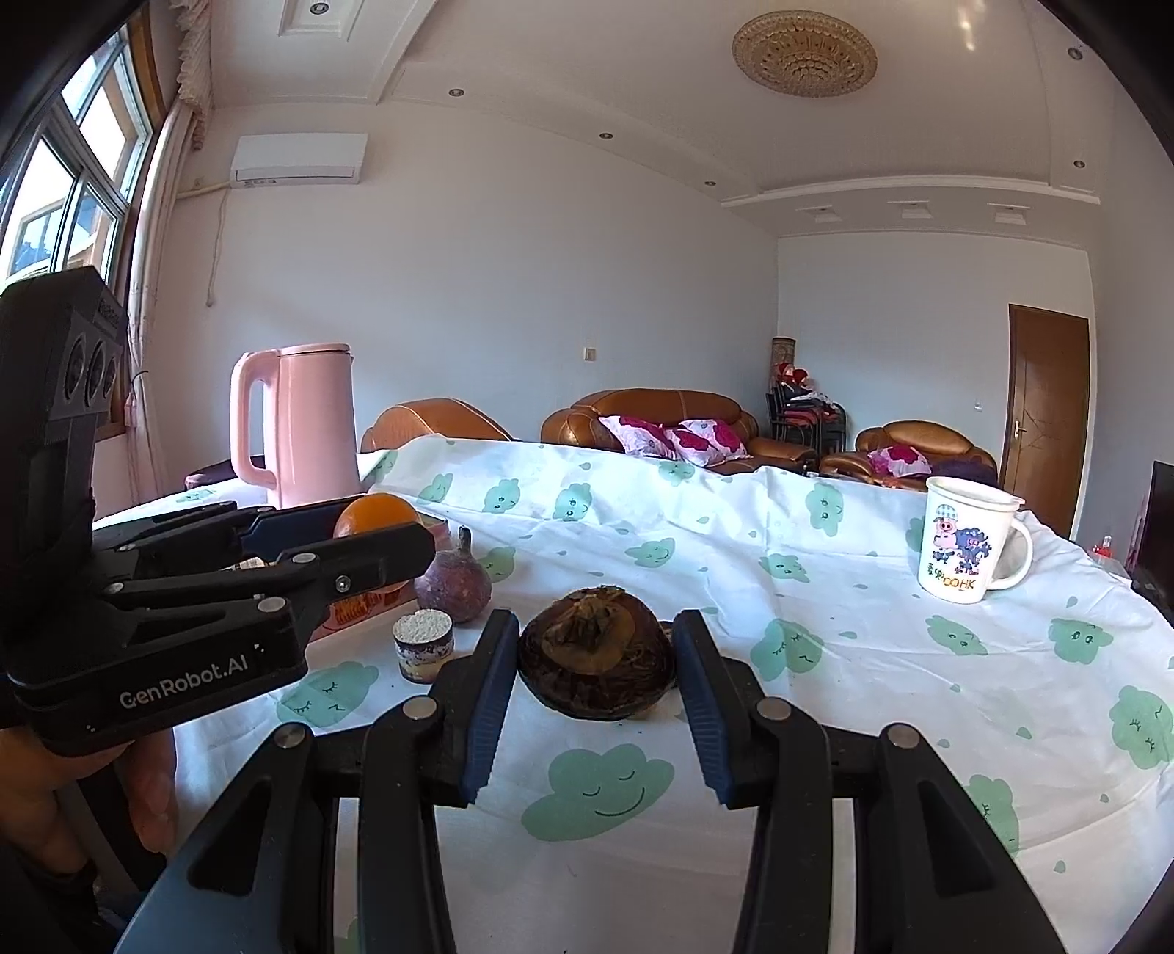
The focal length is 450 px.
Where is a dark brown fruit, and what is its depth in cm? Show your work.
Position in the image: (596, 654)
Edge pixels: (537, 697), (656, 618)
Apparent size = √((656 − 537)² + (697 − 618)²) = 143 px
Actual size ≈ 3.7 cm
Distance from the camera = focal length × actual size / apparent size = 450 × 3.7 / 143 = 11.6 cm
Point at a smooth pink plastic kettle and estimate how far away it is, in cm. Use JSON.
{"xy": [312, 465], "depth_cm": 48.3}
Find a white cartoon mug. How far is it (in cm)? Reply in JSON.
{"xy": [972, 521], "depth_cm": 27.4}
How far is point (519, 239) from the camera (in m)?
2.588
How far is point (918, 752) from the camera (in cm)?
5.6
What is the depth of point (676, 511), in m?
0.484
